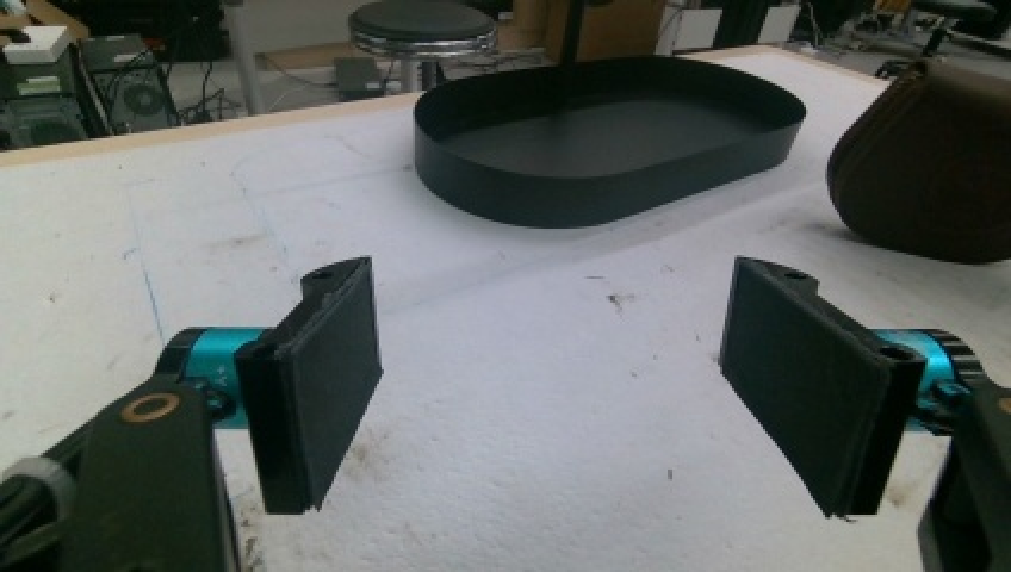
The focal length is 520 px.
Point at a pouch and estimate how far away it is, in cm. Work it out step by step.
Location: (935, 168)
Edges: (918, 63), (918, 253)
Size in the image = 253 - 63 = 190 px
Real size ~ 9.9 cm
Distance from the camera = focal length * real size / size in the image = 520 * 9.9 / 190 = 27.1 cm
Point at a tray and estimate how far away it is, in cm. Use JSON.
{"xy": [609, 144], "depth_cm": 36.8}
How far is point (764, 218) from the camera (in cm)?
30.3
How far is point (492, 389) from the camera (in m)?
0.192
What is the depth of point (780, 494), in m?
0.166
